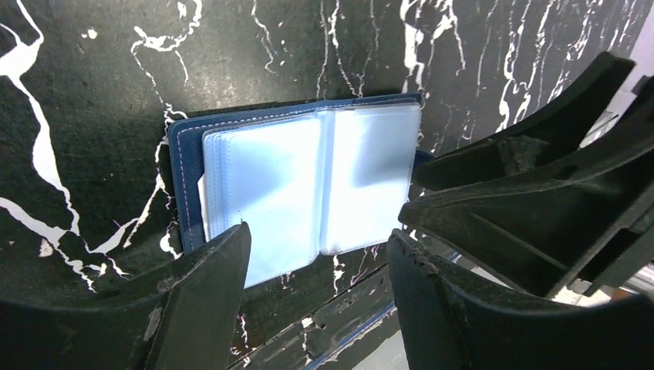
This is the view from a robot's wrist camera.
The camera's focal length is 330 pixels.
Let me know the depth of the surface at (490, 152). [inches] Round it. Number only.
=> 8
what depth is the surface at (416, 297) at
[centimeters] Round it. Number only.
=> 10
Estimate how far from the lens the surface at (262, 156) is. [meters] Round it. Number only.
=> 0.16
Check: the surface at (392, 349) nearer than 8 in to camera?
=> No.
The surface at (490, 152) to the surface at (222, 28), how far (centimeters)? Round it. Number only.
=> 16
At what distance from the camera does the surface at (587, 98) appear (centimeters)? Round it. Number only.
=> 17
